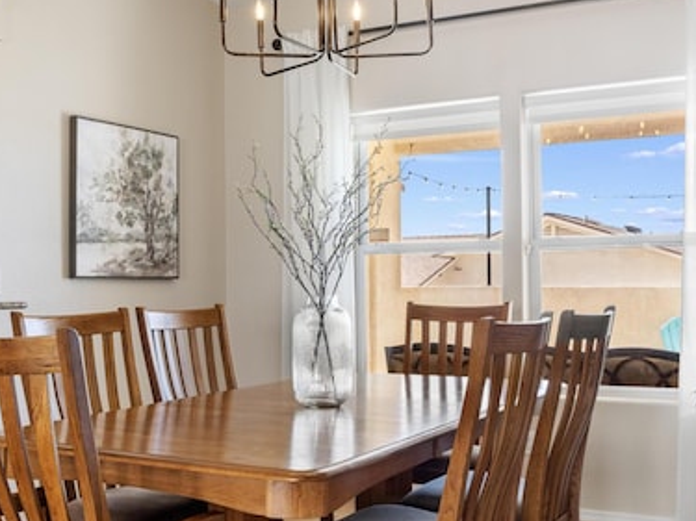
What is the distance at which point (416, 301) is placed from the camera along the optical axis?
4638 mm

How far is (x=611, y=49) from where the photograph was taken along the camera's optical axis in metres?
4.08

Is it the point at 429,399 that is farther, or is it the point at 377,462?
the point at 429,399

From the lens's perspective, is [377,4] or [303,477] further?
[377,4]

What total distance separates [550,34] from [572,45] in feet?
0.41

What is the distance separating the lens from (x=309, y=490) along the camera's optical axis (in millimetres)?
1627

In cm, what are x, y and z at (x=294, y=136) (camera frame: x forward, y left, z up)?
(471, 30, 68)

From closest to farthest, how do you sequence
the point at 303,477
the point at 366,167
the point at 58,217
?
the point at 303,477
the point at 58,217
the point at 366,167

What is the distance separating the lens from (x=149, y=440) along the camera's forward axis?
6.46 feet

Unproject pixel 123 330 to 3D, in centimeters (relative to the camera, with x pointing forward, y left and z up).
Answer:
(271, 72, -23)

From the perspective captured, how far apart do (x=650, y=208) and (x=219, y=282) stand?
7.74 feet

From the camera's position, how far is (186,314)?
307 centimetres

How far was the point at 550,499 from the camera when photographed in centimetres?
252

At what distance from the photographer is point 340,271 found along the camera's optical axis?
4.47m

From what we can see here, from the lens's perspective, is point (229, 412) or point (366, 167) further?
point (366, 167)

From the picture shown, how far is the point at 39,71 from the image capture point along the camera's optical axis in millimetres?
3820

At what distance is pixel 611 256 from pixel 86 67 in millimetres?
2698

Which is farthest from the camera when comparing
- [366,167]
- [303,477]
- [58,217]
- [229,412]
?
[366,167]

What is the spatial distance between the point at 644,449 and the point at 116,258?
106 inches

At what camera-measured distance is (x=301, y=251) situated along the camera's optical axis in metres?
4.59

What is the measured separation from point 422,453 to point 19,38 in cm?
271

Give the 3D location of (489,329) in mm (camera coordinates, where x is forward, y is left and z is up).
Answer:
(1793, -292, -143)

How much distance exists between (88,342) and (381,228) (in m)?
2.33
